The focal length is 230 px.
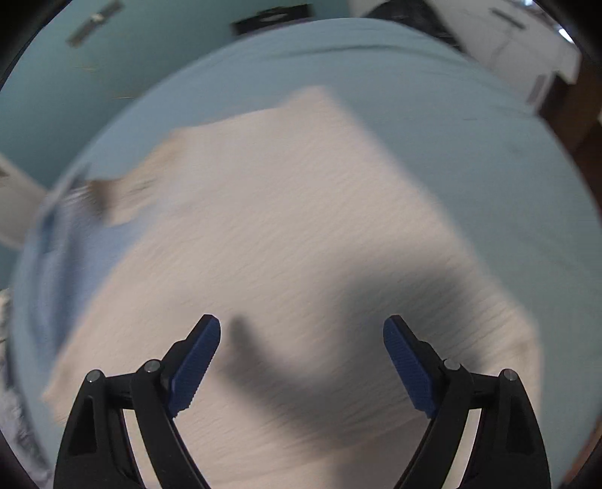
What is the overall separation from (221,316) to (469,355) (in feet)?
0.514

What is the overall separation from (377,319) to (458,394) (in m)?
0.072

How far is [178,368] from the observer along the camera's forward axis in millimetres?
67

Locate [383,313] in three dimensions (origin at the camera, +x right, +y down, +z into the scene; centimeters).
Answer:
(4.4, 3.4, 12.3)

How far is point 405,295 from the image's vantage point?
0.405 feet

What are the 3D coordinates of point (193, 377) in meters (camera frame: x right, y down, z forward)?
(-0.045, 0.050, 0.076)

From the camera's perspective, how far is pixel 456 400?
0.160 ft

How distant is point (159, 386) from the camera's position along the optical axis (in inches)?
2.27

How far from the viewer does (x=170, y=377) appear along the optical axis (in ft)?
0.201

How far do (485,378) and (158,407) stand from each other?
0.111 meters

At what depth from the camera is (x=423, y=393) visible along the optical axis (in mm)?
63

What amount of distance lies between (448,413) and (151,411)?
84mm

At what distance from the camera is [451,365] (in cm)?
6.8

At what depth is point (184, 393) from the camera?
6.5 cm

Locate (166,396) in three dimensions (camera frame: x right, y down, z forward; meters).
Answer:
(-0.046, 0.048, 0.056)

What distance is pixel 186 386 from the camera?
2.66 inches
